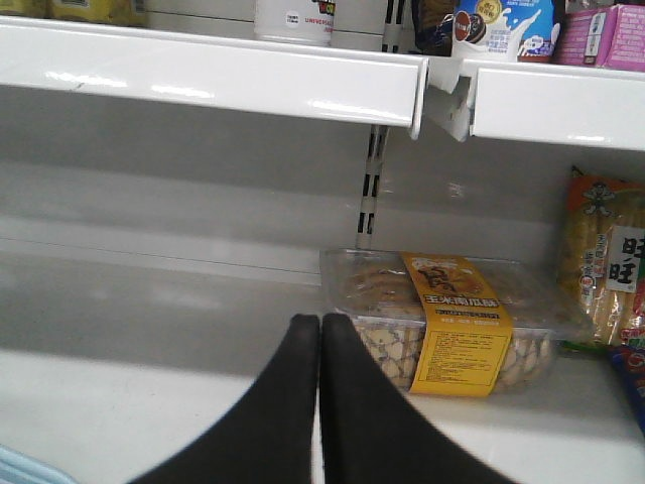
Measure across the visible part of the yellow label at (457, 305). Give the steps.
Physical size ≈ 14.7 cm
Endpoints: (454, 256), (464, 396)
Apparent size = sqrt((464 - 454)^2 + (396 - 256)^2) = 140 px
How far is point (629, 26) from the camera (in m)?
0.28
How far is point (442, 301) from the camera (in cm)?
43.9
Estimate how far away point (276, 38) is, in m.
0.31
